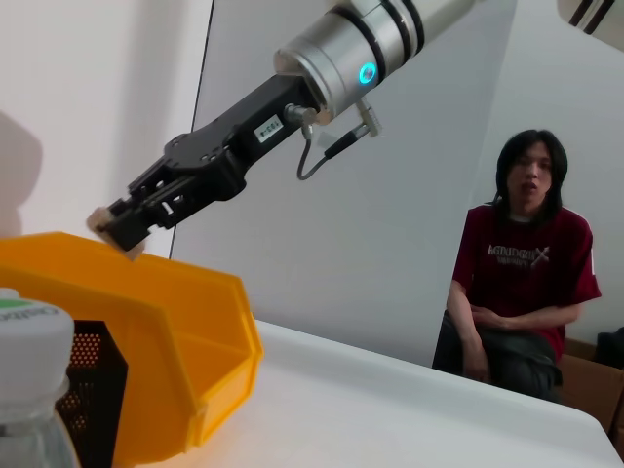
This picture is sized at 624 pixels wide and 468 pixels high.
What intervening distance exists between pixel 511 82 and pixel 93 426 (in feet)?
8.472

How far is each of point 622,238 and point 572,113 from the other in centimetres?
57.4

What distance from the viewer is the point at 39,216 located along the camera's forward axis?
1.964 feet

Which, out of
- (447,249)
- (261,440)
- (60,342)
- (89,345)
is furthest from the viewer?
(447,249)

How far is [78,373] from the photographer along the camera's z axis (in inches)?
11.83

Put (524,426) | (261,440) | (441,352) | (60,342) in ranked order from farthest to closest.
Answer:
(441,352) → (524,426) → (261,440) → (60,342)

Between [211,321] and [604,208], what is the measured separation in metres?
2.468

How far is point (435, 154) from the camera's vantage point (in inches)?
31.62

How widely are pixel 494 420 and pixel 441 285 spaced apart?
8.51 inches

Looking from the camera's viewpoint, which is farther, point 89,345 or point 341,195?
point 341,195

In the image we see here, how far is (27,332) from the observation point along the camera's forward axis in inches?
5.78

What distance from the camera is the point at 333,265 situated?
2.758 ft

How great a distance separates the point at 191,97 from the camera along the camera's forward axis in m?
0.844

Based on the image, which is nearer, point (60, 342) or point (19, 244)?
point (60, 342)

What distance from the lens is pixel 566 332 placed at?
2644mm

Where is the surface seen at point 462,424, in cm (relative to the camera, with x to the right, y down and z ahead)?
(16.2, 19.4, 61.8)

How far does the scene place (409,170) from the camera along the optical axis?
81.1 centimetres

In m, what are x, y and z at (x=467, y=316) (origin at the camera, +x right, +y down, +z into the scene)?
(0.547, 0.268, 2.013)

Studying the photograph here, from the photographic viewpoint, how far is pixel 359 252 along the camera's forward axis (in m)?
0.832

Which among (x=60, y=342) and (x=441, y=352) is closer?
(x=60, y=342)

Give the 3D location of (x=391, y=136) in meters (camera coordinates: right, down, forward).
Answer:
(0.117, -0.138, 0.811)

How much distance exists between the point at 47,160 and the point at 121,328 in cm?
28.1

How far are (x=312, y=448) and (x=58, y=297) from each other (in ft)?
0.788
